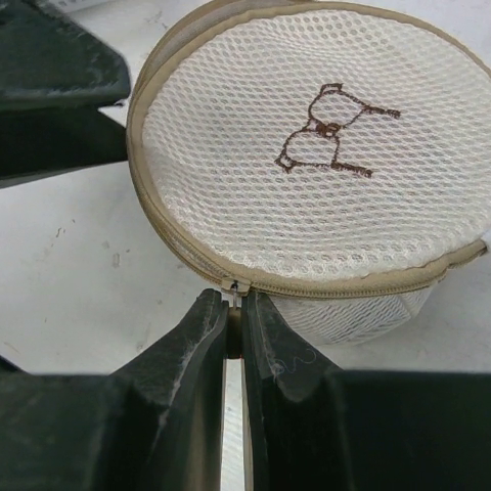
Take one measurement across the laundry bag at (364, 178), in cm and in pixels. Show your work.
Real size: about 15.4 cm
Endpoints: (152, 52), (485, 251)
Size in the image = sqrt((485 - 152)^2 + (251 - 52)^2) = 388 px
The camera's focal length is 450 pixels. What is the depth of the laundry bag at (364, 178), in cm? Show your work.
Depth = focal length * real size / size in the image = 450 * 15.4 / 388 = 17.9 cm
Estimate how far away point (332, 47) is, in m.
0.195
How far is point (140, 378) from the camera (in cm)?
7.5
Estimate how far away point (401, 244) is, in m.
0.156
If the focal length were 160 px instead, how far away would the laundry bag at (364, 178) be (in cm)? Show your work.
Depth = focal length * real size / size in the image = 160 * 15.4 / 388 = 6.4 cm
